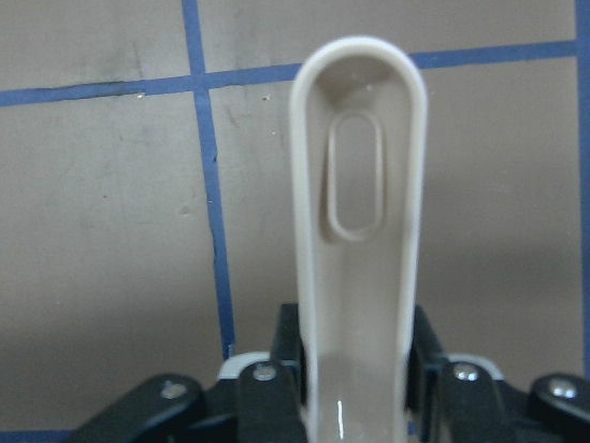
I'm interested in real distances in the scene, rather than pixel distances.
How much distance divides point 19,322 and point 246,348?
160 mm

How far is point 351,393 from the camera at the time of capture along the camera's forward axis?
155 mm

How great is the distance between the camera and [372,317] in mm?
149

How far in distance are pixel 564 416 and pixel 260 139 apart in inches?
10.03

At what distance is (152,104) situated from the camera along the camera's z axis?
1.077 ft

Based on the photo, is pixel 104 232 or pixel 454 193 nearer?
pixel 454 193

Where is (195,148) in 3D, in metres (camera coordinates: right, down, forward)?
(-0.065, -0.047, 0.327)

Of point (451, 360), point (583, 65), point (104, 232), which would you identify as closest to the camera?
point (451, 360)

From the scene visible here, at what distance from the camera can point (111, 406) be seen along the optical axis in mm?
96

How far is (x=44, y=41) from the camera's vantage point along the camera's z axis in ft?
1.10

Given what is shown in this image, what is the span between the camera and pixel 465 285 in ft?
1.02

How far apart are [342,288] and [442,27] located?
0.22 meters

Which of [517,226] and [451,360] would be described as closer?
[451,360]

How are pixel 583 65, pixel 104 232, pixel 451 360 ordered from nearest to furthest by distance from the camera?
pixel 451 360, pixel 583 65, pixel 104 232

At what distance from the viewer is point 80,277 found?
13.52 inches

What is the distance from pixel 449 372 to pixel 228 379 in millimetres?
49

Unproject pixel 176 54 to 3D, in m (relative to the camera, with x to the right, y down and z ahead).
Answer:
(-0.076, -0.108, 0.323)

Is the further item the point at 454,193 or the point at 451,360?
the point at 454,193

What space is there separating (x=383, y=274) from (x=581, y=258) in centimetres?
21.6

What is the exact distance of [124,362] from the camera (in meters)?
0.34

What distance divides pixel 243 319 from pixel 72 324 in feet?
0.39

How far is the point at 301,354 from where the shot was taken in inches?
5.03

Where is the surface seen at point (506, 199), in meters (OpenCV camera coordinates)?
(0.132, -0.014, 0.305)
